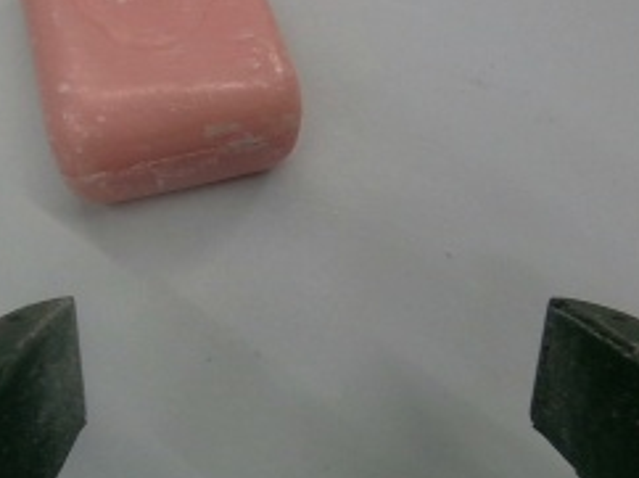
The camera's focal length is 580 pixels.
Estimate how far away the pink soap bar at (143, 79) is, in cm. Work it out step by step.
Physical span ≈ 5.0 cm
Opposite edges: (40, 99), (287, 52)
Span in the image = √((287 − 40)² + (99 − 52)²) = 251 px
Depth = focal length × physical span ÷ span in the image = 580 × 5.0 ÷ 251 = 11.6 cm
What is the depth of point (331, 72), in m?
0.149
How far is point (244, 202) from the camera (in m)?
0.136
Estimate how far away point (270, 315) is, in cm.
12.8
